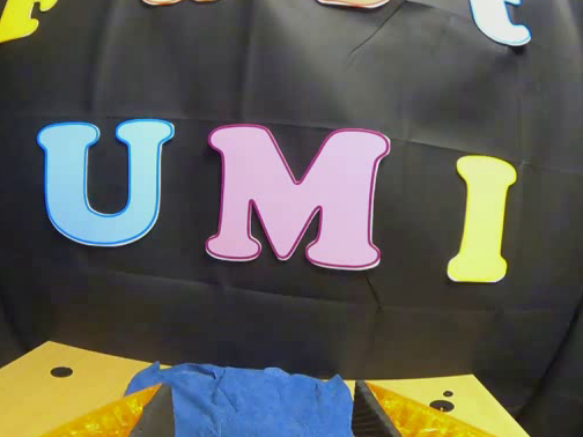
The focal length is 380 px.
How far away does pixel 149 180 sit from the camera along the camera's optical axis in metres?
0.730

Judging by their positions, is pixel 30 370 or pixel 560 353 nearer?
pixel 30 370

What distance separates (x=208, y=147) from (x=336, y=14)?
0.447 meters

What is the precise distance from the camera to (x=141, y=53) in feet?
2.339

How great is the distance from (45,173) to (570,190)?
127.0cm

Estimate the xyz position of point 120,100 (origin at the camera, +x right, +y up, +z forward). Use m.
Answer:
(-0.370, 0.302, 0.717)

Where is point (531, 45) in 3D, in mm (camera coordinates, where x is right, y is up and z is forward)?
(632, 506, 707)

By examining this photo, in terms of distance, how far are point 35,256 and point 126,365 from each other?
0.382m

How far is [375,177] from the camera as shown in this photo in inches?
28.60

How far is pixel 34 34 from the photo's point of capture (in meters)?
0.679

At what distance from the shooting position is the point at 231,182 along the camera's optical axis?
0.732 m

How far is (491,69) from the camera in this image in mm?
713

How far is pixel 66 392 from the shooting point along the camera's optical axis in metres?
0.574

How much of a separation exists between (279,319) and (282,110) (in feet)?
1.637

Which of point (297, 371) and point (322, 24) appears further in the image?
point (297, 371)

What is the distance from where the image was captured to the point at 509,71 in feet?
2.339

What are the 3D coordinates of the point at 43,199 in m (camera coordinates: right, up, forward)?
(-0.581, 0.056, 0.731)

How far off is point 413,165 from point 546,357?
28.14 inches

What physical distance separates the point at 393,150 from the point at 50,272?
85.2 centimetres

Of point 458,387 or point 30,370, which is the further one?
point 458,387

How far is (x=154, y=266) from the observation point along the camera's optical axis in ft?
2.484
